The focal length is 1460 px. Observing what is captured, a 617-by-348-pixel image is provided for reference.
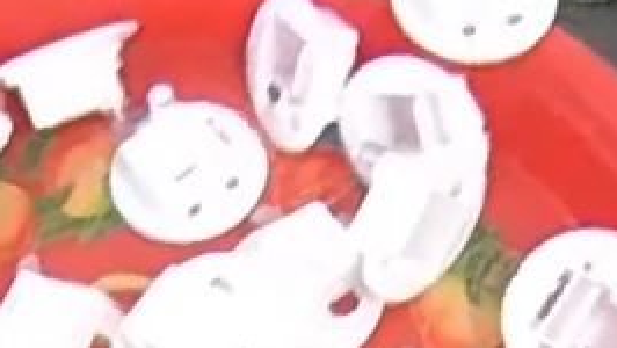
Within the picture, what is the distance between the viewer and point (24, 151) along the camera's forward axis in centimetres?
31.8

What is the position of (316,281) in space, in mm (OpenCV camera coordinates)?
(2, 21, 288)

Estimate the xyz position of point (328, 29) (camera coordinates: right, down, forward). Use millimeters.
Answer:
(4, -31, 306)

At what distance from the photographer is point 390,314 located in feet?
0.975

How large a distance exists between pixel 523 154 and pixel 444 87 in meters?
0.029

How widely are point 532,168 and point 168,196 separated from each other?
0.256 feet

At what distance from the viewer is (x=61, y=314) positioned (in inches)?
11.60

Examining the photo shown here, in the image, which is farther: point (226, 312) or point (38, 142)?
point (38, 142)

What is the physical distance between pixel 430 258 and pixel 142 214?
0.204 feet

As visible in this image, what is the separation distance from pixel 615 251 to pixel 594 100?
0.036 meters

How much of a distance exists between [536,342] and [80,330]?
91 mm

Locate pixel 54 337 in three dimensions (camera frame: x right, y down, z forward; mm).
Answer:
(-51, 33, 293)

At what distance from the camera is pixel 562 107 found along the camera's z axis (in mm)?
303

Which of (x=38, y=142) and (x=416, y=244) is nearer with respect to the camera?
(x=416, y=244)

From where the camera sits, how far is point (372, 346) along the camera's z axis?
0.293 meters

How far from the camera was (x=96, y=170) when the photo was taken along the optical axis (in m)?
0.320

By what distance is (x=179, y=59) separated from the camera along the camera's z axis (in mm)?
326

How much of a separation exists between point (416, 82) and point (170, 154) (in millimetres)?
54

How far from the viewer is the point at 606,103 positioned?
0.974ft

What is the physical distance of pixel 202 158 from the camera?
309 mm
